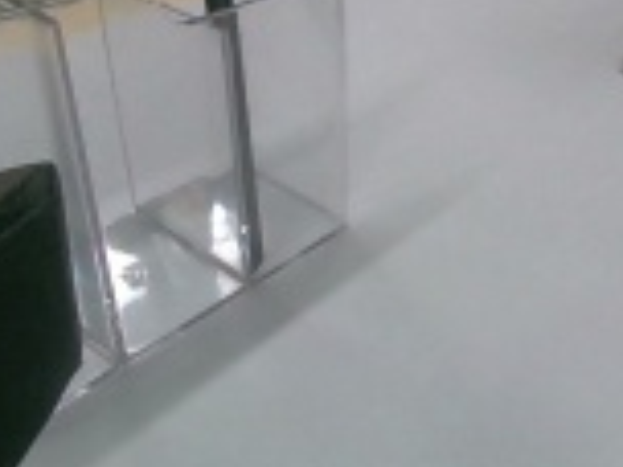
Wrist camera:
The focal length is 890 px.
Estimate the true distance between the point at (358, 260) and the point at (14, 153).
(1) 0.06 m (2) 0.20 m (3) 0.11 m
(3)
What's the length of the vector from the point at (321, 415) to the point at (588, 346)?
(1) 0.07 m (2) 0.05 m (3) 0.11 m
(1)
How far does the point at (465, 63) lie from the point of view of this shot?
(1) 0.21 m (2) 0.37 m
(2)
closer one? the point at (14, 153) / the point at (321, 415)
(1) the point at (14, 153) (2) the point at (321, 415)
(1)
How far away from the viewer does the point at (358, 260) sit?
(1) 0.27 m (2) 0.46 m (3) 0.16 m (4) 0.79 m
(1)
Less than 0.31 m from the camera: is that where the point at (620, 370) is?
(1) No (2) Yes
(2)
